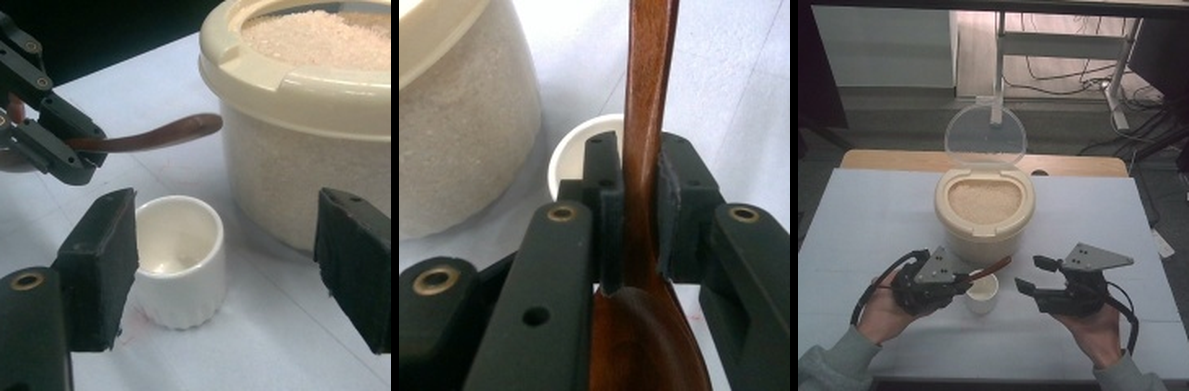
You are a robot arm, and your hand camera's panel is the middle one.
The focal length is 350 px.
[INFO] the brown wooden spoon near column 647, row 106 camera depth: 90 mm
[INFO] depth reading for the surface at column 538, row 106: 235 mm
[INFO] the surface at column 742, row 165 distance from viewpoint: 231 mm
